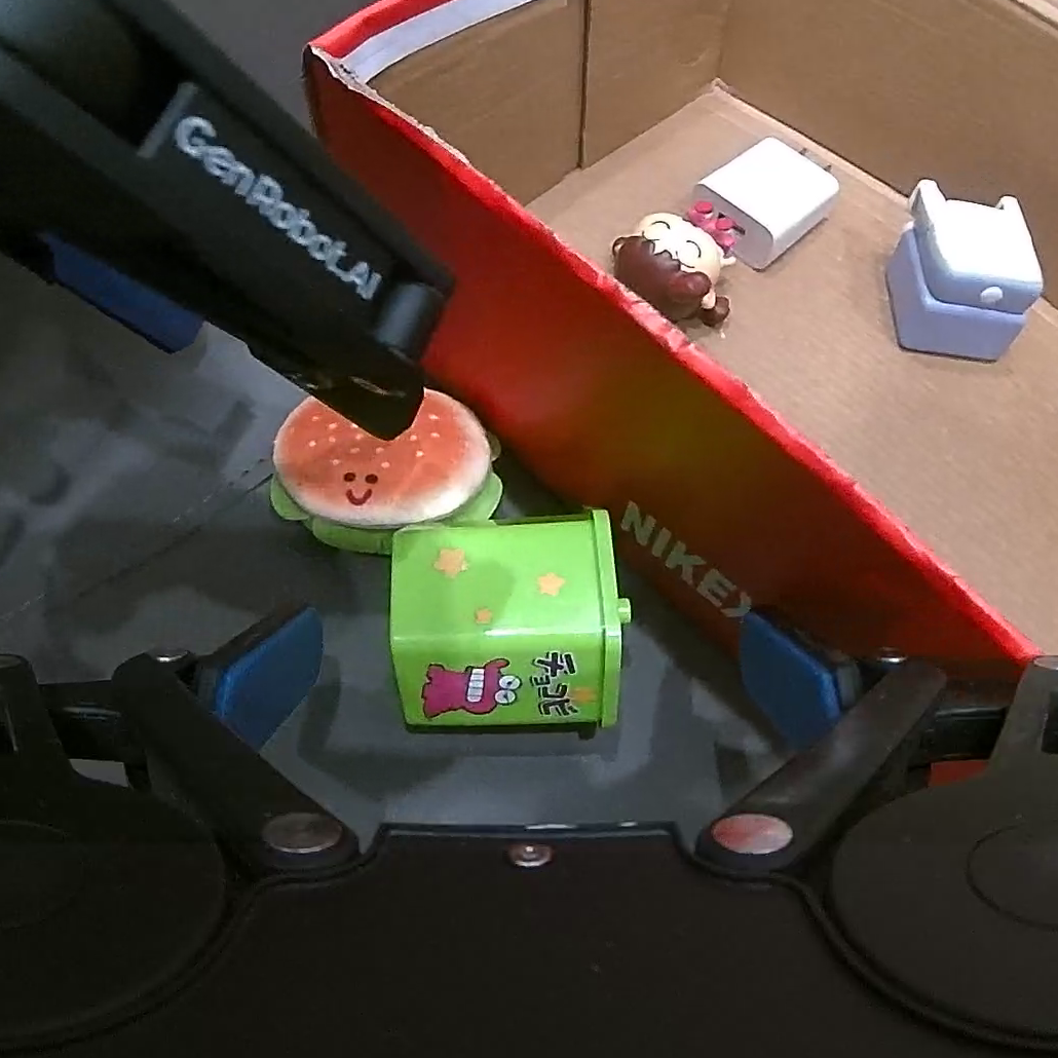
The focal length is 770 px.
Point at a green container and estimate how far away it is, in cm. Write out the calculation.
Position in the image: (508, 619)
Endpoints: (389, 619), (629, 618)
Apparent size = sqrt((629 - 389)^2 + (619 - 618)^2) = 240 px
Actual size: about 5.3 cm
Distance from the camera = focal length * actual size / apparent size = 770 * 5.3 / 240 = 17.0 cm
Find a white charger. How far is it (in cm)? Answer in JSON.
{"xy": [771, 193], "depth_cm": 26.7}
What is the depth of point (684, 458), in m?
0.146
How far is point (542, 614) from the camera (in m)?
0.164
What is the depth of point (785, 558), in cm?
13.9
